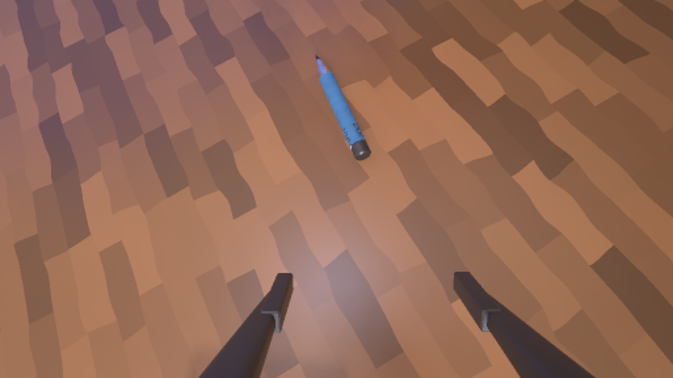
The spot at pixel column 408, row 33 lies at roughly 272 mm from the camera.
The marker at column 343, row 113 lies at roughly 239 mm from the camera.
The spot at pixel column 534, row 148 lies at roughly 223 mm from the camera.
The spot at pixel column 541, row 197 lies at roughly 211 mm from the camera.
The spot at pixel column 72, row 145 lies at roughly 279 mm from the camera.
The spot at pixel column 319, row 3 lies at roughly 297 mm from the camera.
